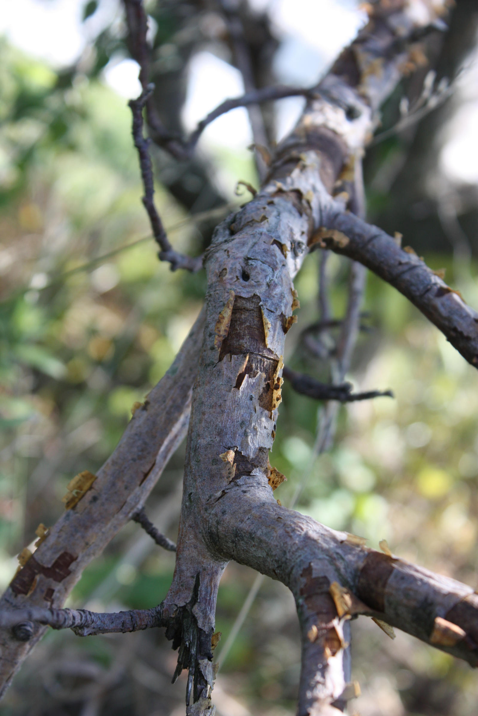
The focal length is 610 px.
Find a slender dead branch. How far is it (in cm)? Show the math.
Position in the image: (150, 190)
Endpoints: (131, 100), (175, 269)
Size in the image = sqrt((175 - 131)**2 + (269 - 100)**2) = 175 px
Physical size ~ 7.6 cm
Distance from the camera = focal length * physical size / size in the image = 610 * 7.6 / 175 = 26.5 cm
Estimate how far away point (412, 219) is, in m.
0.661
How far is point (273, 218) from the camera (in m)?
0.237
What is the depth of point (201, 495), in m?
0.190
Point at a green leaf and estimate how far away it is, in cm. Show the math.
Position in the image: (41, 360)
Endpoints: (15, 346), (65, 374)
Size in the image = sqrt((65 - 15)**2 + (374 - 346)**2) = 57 px
Physical size ~ 4.6 cm
Distance from the camera = focal length * physical size / size in the image = 610 * 4.6 / 57 = 49.2 cm
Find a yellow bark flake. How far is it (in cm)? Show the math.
Position in the image: (223, 321)
Endpoints: (216, 347), (233, 291)
Size in the image = sqrt((233 - 216)**2 + (347 - 291)**2) = 59 px
Physical size ~ 2.1 cm
Distance from the camera = focal length * physical size / size in the image = 610 * 2.1 / 59 = 21.7 cm
